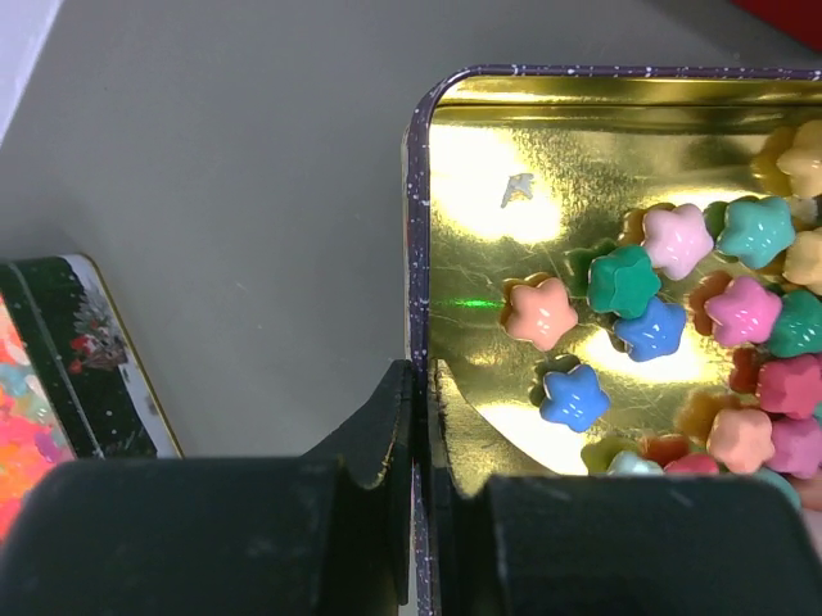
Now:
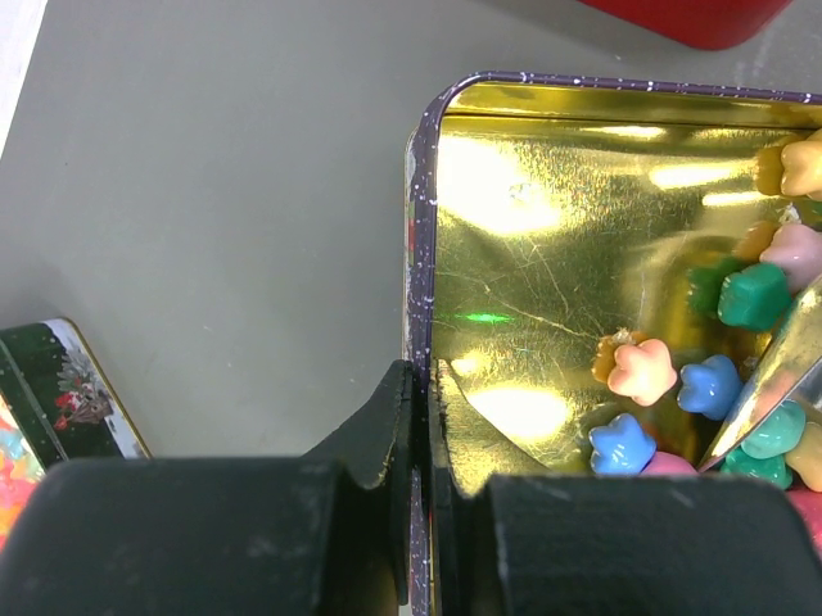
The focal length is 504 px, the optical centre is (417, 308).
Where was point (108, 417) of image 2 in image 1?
[122, 365]
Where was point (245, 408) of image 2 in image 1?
[271, 374]
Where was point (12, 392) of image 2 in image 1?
[27, 327]
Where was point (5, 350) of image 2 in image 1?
[23, 283]
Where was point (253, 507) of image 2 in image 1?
on the gripper
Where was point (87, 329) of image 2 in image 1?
[108, 270]
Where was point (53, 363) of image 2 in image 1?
[70, 302]
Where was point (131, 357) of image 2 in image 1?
[153, 305]
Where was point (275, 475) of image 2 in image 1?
on the gripper
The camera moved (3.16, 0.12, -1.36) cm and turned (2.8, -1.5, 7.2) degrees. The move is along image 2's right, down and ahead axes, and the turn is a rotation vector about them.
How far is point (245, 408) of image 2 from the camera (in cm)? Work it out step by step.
Same point in image 1: (271, 374)
Lens distortion: small
Corrected for the turn = (271, 374) rotated by (-2.8, 1.5, -7.2) degrees = (295, 416)
Disparity in x = 295 − 245 = 50 px
Pixels from centre = 295 − 417 = -122 px
Depth = (focal length × move right − pixels from centre × move ahead) ÷ disparity = (504 × 3.16 − (-122) × (-1.36)) ÷ 50 = (1592.64 − 165.92) ÷ 50 = 1426.72 ÷ 50 = 28.5 cm
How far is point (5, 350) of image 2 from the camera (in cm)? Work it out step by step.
Same point in image 1: (23, 283)
Lens distortion: small
Corrected for the turn = (23, 283) rotated by (-2.8, 1.5, -7.2) degrees = (45, 356)
Disparity in x = 45 − 5 = 40 px
Pixels from centre = 45 − 417 = -372 px
Depth = (focal length × move right − pixels from centre × move ahead) ÷ disparity = (504 × 3.16 − (-372) × (-1.36)) ÷ 40 = (1592.64 − 505.92) ÷ 40 = 1086.72 ÷ 40 = 27.2 cm
